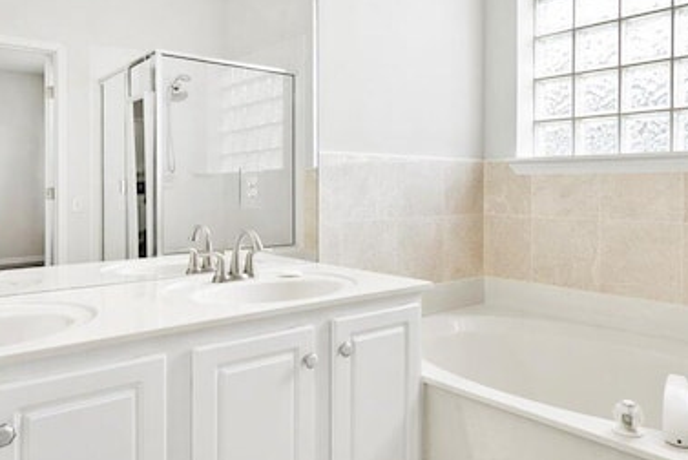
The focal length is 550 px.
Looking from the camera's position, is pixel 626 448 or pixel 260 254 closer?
pixel 626 448

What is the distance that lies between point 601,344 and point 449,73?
4.51 ft

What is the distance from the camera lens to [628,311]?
231 cm

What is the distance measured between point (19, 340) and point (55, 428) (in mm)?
347

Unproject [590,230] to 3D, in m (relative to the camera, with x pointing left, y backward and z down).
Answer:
(-1.07, -2.42, 0.00)

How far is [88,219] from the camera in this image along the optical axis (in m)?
1.57

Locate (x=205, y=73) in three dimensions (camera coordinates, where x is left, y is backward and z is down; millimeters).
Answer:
(458, -1810, -515)

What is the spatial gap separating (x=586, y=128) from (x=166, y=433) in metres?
2.25

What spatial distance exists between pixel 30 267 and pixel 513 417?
138 cm

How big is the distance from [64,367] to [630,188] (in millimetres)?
2170

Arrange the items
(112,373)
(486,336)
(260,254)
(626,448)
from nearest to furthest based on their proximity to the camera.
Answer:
(112,373)
(626,448)
(260,254)
(486,336)

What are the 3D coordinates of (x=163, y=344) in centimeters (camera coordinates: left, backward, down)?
(38, -116, 24)

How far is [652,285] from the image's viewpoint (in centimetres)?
225

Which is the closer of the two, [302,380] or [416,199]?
[302,380]

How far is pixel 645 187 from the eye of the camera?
2251mm

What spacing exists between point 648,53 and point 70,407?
8.15 feet

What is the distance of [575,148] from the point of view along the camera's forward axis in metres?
2.61

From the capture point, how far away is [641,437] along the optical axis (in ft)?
4.24

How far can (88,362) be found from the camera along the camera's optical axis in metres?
1.05

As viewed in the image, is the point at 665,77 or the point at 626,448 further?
the point at 665,77

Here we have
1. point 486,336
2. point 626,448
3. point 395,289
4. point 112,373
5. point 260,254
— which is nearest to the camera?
point 112,373

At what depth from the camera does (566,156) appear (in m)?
2.50

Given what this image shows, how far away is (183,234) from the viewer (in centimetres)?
179
